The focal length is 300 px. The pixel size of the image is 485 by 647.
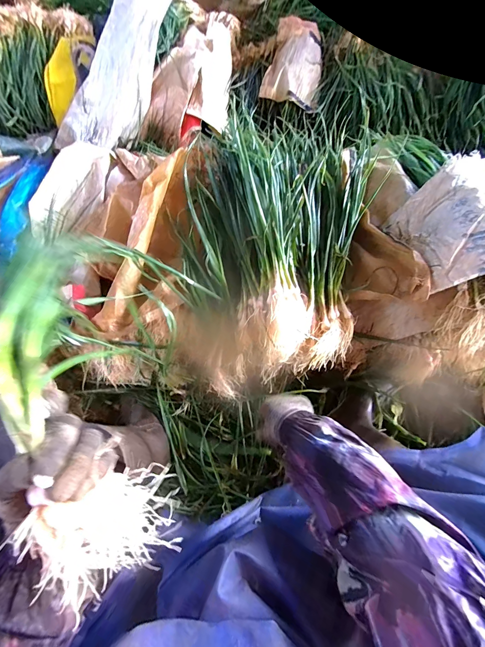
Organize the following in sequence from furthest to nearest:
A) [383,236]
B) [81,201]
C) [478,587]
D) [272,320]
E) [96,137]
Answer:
[96,137]
[81,201]
[383,236]
[272,320]
[478,587]

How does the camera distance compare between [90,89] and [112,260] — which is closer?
[112,260]

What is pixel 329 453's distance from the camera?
1.095 feet

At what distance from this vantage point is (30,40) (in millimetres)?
1166

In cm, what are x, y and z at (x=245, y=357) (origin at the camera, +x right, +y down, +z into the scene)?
(0.6, 6.6, 58.6)

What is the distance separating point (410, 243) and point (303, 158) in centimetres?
36.9

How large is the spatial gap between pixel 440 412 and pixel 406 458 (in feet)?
0.896

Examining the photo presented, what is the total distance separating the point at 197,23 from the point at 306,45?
0.447 metres

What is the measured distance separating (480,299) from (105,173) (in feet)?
2.991

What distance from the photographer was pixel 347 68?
117.5cm

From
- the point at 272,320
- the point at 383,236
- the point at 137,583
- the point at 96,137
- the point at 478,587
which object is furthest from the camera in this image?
the point at 96,137

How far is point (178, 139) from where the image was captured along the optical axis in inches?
41.03

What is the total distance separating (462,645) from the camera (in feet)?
0.623

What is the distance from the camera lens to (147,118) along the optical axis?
3.360 ft

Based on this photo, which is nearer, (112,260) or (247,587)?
(247,587)

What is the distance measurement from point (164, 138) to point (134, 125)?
0.340 feet

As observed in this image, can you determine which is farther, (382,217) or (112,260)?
(382,217)

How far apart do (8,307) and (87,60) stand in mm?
1379

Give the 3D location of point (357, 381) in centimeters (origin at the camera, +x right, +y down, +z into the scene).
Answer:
(27.8, 13.9, 71.8)

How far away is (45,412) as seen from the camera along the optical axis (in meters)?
0.236

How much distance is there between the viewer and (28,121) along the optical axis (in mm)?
1076

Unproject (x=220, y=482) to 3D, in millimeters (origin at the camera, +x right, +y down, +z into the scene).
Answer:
(-46, 340, 634)

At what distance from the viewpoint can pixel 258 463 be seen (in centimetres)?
65.9
